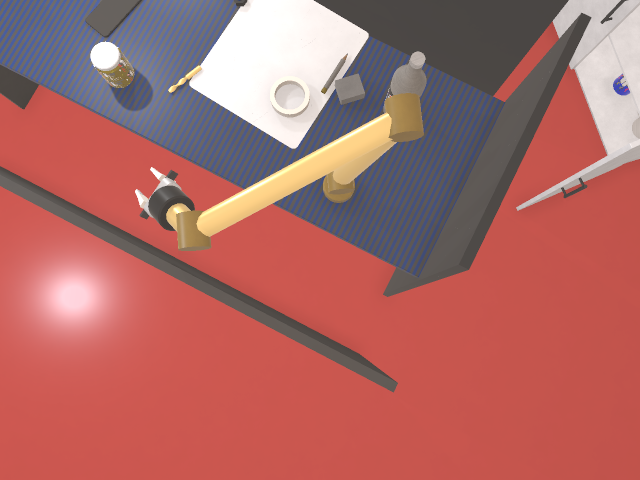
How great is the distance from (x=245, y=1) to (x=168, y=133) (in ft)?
1.30

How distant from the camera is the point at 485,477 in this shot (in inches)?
85.76

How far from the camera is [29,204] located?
7.535ft

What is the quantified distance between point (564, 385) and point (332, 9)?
158.4 cm

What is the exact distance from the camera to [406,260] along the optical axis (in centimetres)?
149.7

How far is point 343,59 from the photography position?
1.55 metres

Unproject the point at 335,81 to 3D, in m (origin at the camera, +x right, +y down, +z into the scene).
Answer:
(0.039, -0.394, 1.520)

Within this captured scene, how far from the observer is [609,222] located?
2.30 metres

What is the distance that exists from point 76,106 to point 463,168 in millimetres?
1568

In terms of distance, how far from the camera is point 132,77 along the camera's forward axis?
60.60 inches

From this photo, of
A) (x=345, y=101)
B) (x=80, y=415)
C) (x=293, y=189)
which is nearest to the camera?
(x=293, y=189)

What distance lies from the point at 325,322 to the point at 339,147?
51.31 inches

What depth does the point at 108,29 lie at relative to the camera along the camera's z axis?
5.123 ft

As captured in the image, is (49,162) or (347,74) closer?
(347,74)

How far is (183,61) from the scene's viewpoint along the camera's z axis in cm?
156.0

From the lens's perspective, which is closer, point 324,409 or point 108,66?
point 108,66

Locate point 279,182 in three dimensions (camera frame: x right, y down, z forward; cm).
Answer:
(-7.0, -9.9, 105.1)
